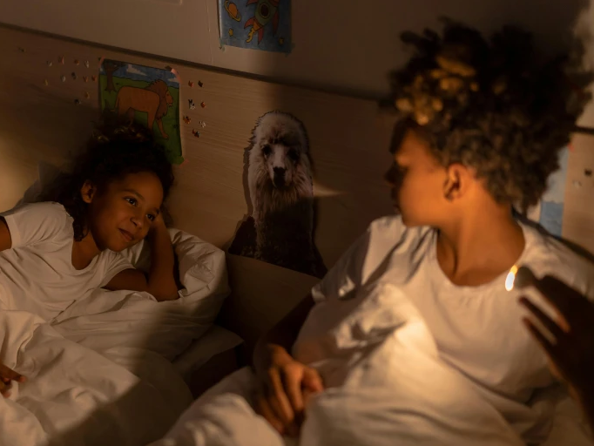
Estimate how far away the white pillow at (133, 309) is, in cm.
135.0
